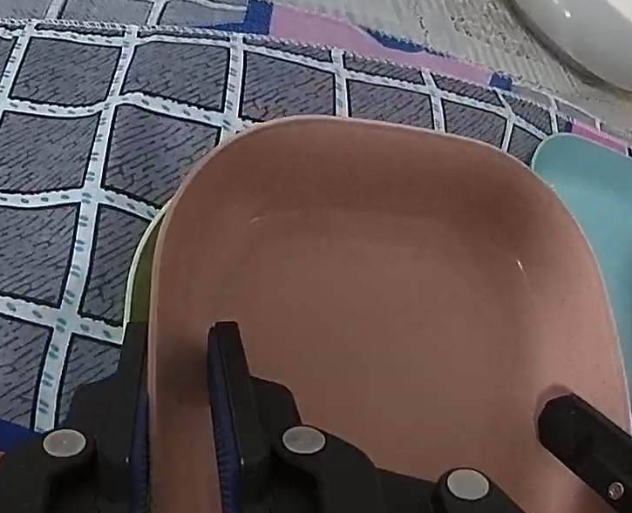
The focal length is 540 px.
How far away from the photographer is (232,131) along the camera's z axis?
178mm

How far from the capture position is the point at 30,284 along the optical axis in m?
0.133

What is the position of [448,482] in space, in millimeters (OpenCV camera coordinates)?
(22, 35, 78)

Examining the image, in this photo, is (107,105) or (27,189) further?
(107,105)

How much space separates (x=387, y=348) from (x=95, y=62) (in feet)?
0.479

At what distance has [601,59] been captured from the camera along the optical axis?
28.5 cm

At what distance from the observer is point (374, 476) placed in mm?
78

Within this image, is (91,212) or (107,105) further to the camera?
(107,105)

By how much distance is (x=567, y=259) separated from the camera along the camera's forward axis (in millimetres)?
168

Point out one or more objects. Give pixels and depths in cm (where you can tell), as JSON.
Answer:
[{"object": "green plate", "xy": [142, 269]}, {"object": "pink plate", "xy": [389, 295], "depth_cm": 17.0}]

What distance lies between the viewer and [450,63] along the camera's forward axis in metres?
0.248

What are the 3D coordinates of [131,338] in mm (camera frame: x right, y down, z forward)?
(-38, 18, 106)

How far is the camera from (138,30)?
0.627 feet

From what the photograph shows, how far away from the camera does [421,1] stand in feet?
0.944

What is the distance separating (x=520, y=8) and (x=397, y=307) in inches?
9.70

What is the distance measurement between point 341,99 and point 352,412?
11.8cm

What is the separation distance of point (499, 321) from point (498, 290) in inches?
0.43
